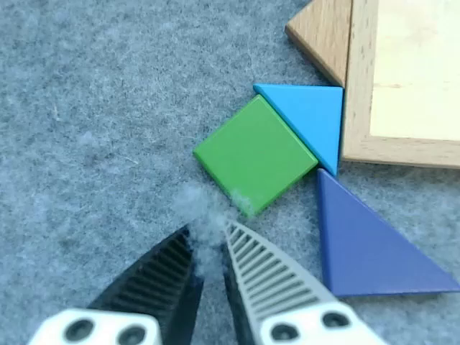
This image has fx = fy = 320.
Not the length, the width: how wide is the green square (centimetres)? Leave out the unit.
3.4
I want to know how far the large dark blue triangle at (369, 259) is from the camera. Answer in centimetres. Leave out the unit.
11.5
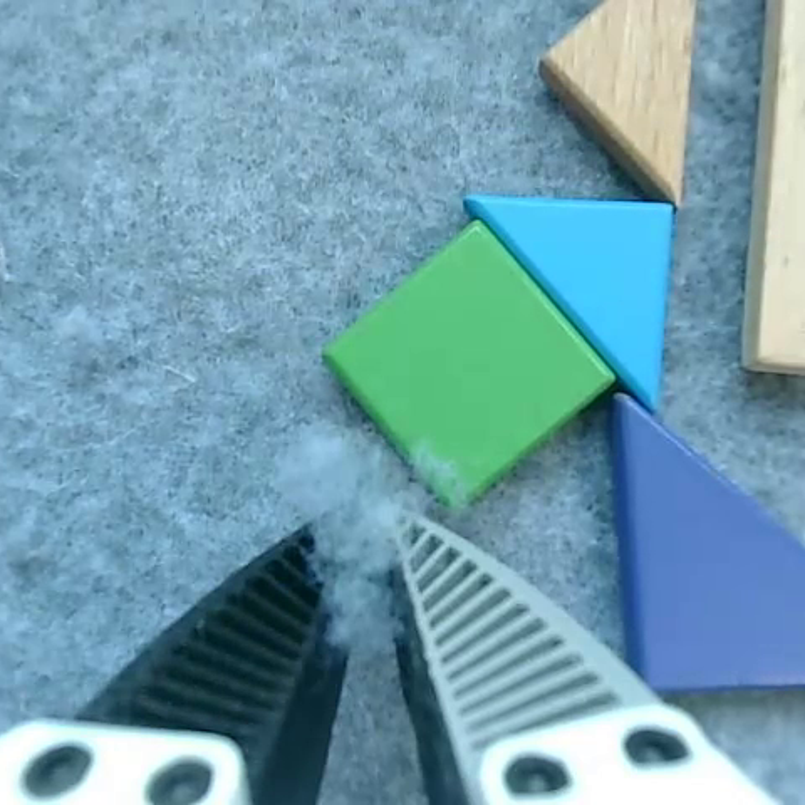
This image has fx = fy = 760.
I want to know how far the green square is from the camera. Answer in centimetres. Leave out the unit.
12.1
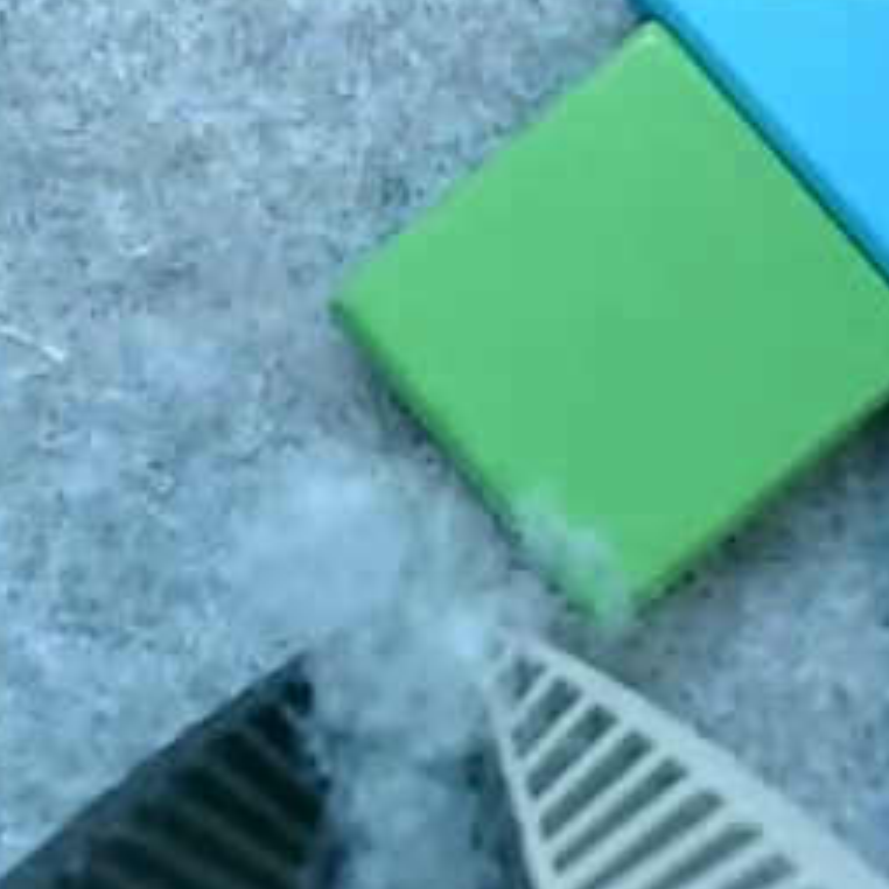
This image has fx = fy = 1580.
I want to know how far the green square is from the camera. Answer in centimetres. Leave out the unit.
12.1
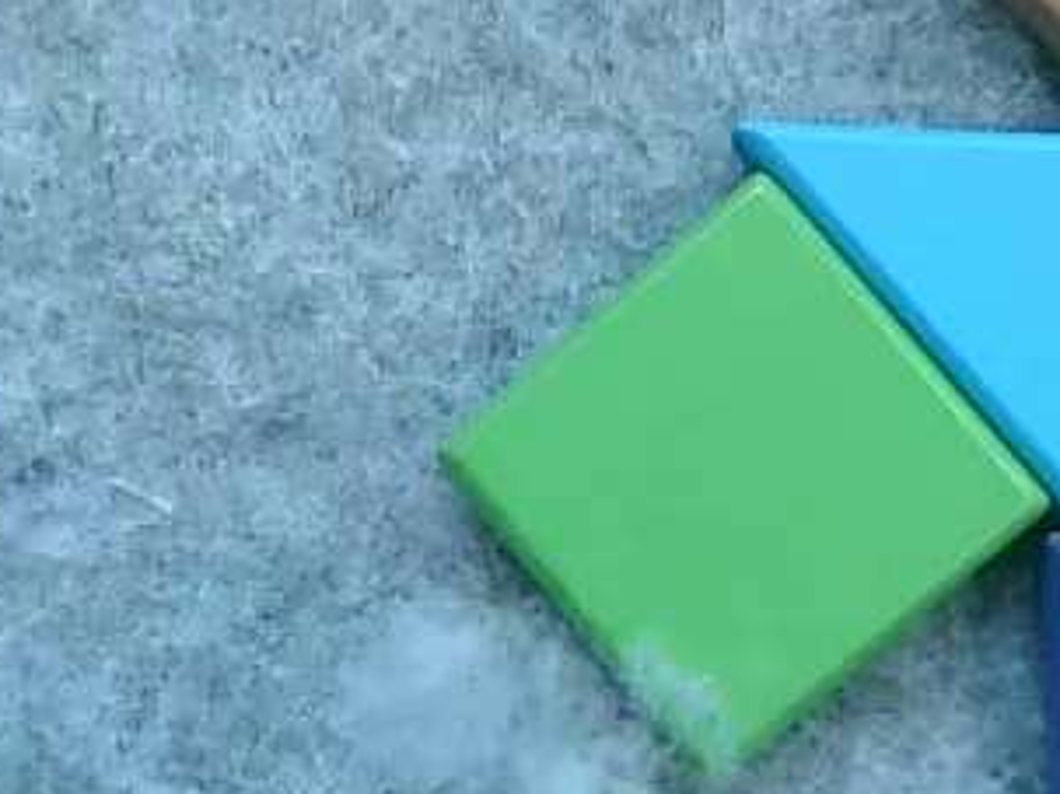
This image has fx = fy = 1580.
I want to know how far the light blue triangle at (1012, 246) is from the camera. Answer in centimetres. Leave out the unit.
12.1
